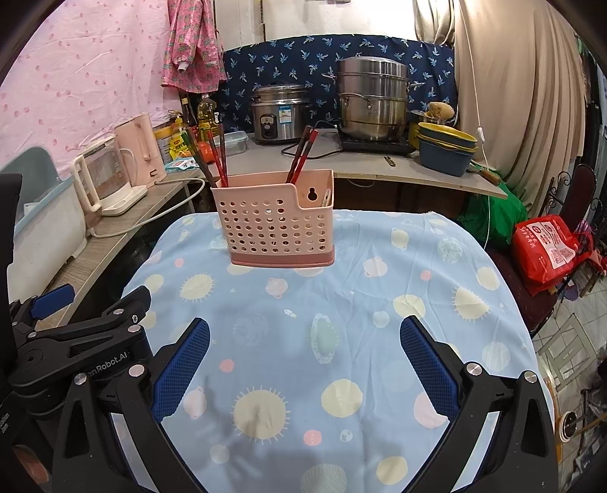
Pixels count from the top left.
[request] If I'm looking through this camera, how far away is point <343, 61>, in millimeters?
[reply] approximately 609 mm
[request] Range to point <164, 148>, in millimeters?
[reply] approximately 783 mm
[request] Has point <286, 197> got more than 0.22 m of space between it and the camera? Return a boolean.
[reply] true
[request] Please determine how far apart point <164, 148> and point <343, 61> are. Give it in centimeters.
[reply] approximately 78.0 cm
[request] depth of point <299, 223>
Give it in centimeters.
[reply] approximately 34.7 cm
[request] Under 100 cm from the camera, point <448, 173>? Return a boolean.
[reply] true
